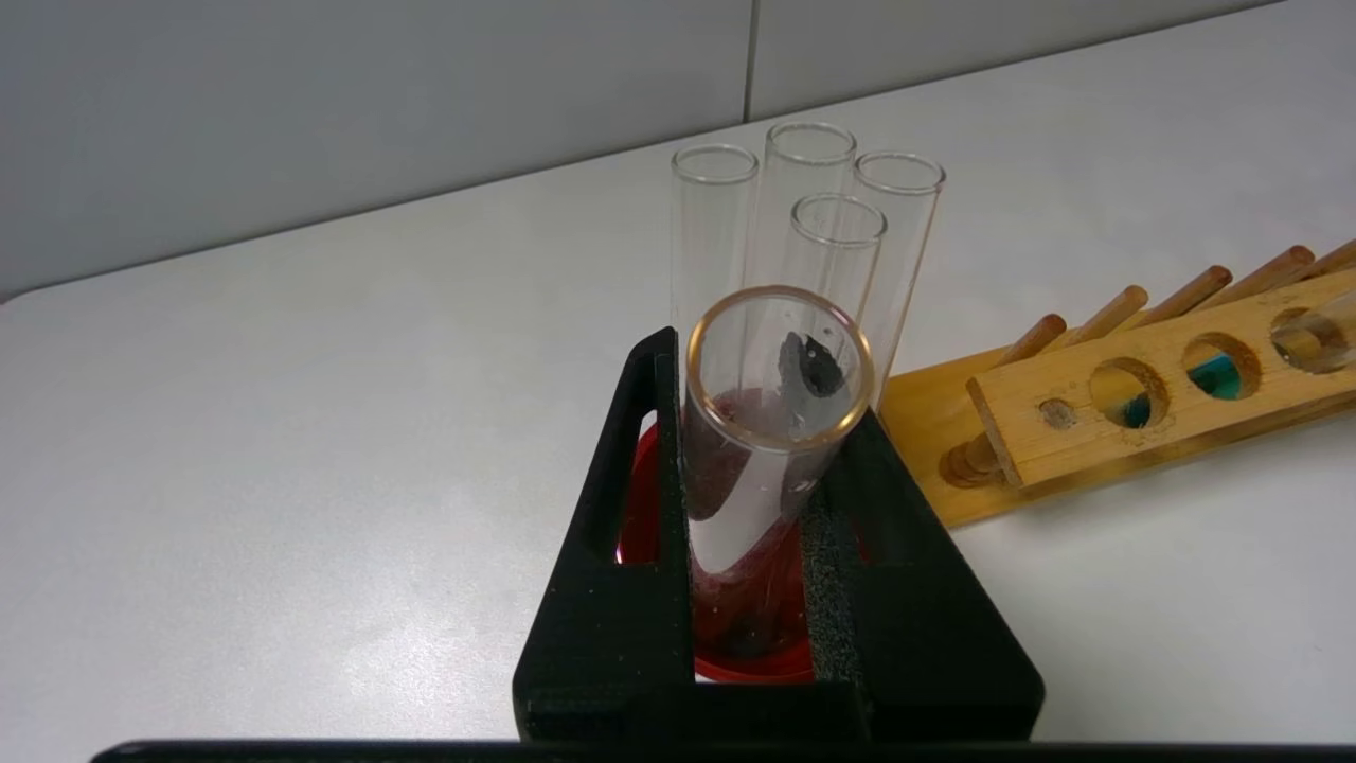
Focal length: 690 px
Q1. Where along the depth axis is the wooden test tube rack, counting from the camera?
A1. 0.194 metres.

